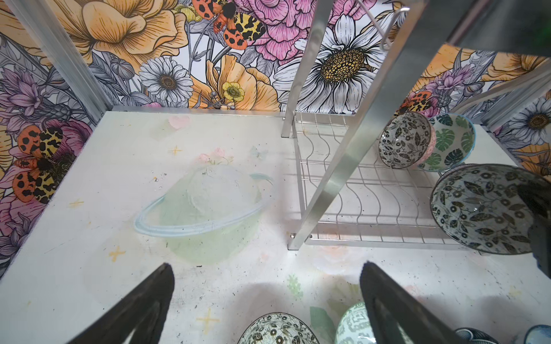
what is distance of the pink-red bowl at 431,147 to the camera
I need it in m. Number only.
0.370
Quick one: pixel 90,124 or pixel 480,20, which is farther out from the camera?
pixel 90,124
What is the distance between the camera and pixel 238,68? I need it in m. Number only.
0.487
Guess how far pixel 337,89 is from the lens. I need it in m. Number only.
0.544
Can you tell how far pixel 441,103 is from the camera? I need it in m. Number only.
0.603
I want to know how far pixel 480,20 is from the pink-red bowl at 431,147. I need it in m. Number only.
0.362
